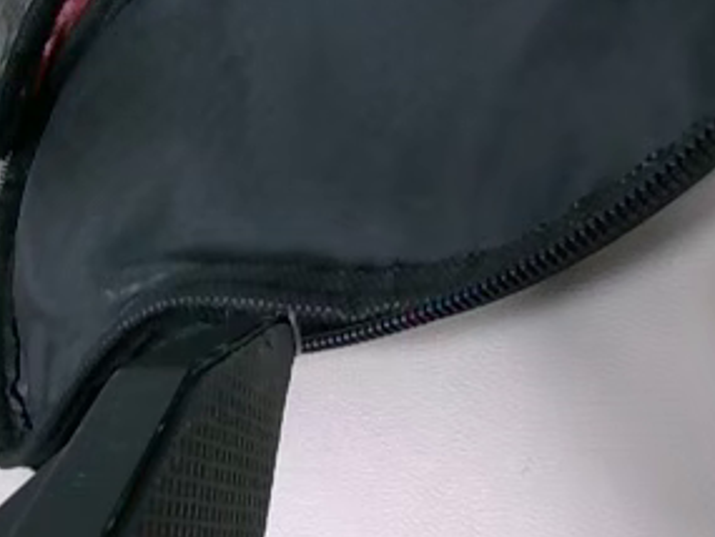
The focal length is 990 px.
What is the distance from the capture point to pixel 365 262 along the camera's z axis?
0.550ft

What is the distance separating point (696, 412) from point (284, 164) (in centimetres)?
10.0

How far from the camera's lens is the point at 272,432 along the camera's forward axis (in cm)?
9.8

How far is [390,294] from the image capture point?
0.158 meters

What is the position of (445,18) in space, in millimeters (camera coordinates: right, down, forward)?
(15, -43, 168)

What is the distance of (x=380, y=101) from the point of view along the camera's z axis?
177mm

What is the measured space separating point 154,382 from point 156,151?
15.9 centimetres

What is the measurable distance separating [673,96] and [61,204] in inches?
6.95

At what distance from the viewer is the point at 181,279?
0.206m

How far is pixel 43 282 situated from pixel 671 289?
17.3 centimetres

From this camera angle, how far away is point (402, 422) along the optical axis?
0.524ft

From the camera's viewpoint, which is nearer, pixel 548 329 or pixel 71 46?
pixel 548 329

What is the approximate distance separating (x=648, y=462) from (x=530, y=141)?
50 millimetres

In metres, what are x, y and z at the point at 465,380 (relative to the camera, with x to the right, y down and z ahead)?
(0.017, 0.017, 0.152)

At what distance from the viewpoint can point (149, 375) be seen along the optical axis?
0.083 m

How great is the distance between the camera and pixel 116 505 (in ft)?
0.223

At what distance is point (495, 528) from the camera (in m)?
0.140

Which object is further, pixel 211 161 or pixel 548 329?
pixel 211 161

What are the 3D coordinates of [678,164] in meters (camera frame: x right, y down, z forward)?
(0.041, -0.013, 0.123)

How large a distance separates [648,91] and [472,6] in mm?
44
